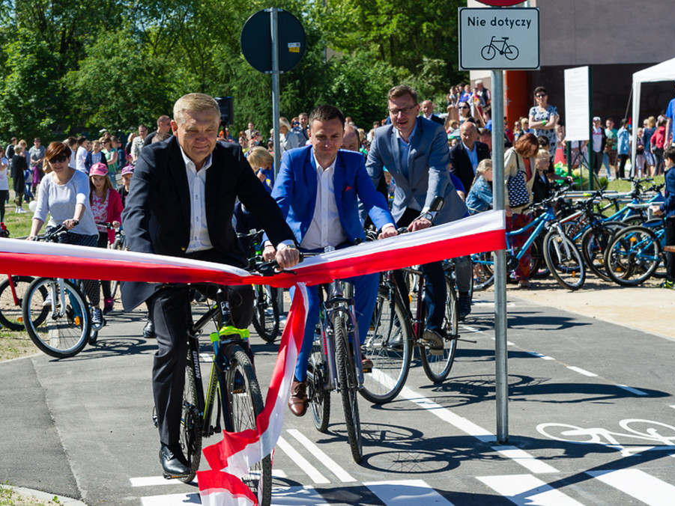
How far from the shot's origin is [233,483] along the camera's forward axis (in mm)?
4839

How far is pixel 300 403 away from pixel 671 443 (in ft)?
7.40

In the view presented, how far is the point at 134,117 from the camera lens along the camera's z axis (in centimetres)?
4557

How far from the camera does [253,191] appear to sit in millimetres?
5517

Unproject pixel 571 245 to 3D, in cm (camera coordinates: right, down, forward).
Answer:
(300, -10, 1357)

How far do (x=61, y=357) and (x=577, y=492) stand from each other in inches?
230

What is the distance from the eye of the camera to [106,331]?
11.3 meters

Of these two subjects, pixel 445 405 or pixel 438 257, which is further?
pixel 445 405

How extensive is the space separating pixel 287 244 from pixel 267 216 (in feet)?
1.08

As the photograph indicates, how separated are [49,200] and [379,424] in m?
5.65

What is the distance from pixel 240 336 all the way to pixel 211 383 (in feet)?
0.99

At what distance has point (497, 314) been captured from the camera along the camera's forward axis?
6.12 metres

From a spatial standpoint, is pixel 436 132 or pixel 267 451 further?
pixel 436 132

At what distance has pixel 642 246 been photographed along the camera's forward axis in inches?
549

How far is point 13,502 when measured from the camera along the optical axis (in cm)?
514

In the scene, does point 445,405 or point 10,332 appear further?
point 10,332

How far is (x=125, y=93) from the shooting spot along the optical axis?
45.8 m

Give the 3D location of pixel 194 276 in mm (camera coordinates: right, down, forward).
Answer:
(-694, 115, 5050)

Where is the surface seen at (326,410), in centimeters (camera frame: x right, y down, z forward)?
(-7, 99, 660)

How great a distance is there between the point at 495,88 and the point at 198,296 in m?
4.80

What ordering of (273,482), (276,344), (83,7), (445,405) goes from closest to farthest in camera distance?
(273,482)
(445,405)
(276,344)
(83,7)

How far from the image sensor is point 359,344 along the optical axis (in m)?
6.58

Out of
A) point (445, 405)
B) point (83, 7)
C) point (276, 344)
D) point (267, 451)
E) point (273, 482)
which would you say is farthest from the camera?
point (83, 7)
